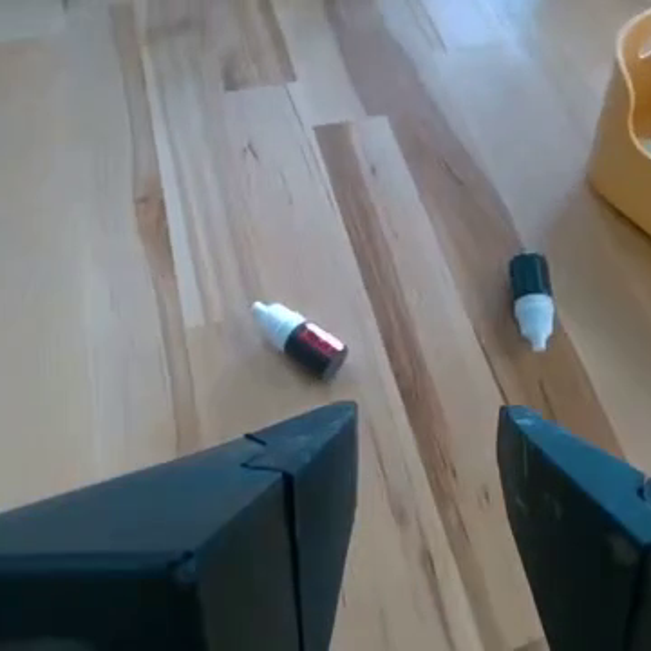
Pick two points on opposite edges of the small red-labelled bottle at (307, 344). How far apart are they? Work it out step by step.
Physical size ≈ 5.0 cm
Edges: (251, 307), (340, 366)
Size in the image = √((340 - 251)² + (366 - 307)²) = 107 px
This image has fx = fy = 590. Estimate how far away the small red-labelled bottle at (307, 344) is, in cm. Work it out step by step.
Depth = focal length · physical size / size in the image = 590 · 5.0 / 107 = 27.6 cm
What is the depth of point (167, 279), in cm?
28.6
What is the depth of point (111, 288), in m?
0.282
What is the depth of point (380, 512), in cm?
24.3
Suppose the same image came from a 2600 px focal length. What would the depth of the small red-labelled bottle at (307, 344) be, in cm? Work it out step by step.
Depth = focal length · physical size / size in the image = 2600 · 5.0 / 107 = 121.5 cm
